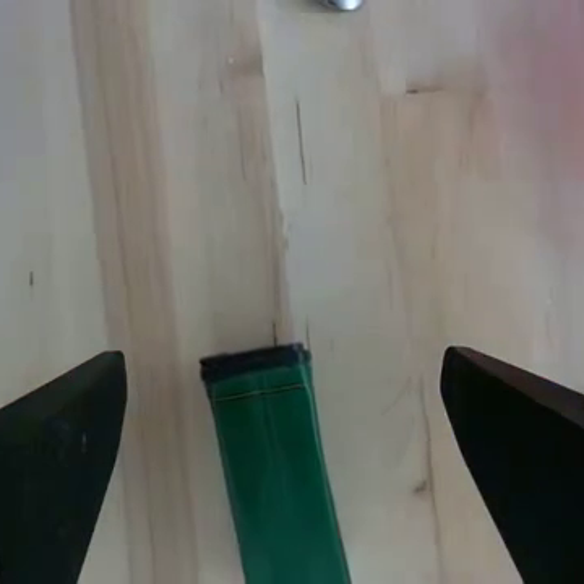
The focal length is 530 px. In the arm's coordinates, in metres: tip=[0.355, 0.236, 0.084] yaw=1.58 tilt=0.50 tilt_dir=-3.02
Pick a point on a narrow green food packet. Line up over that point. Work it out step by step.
Narrow green food packet: at (274, 472)
Where the gripper would land: (293, 375)
Offset right in the picture: about -0.005 m
Offset up in the picture: about -0.026 m
Picture right, in the arm's axes = (cos(yaw), sin(yaw)) = (cos(1.58), sin(1.58)) = (-0.009, 1.000)
Picture up, in the arm's axes = (-sin(yaw), cos(yaw)) = (-1.000, -0.009)
Move = offset right * picture right + offset up * picture up = -0.005 * (-0.009, 1.000) + (-0.026) * (-1.000, -0.009) = (0.026, -0.005) m
New position = tip + move = (0.355, 0.236) + (0.026, -0.005) = (0.381, 0.231) m
Distance to move = sqrt(0.026^2 + (-0.005)^2) = 0.026 m
Already lined up (within 0.02 m)? 0.026 >= 0.02, so no
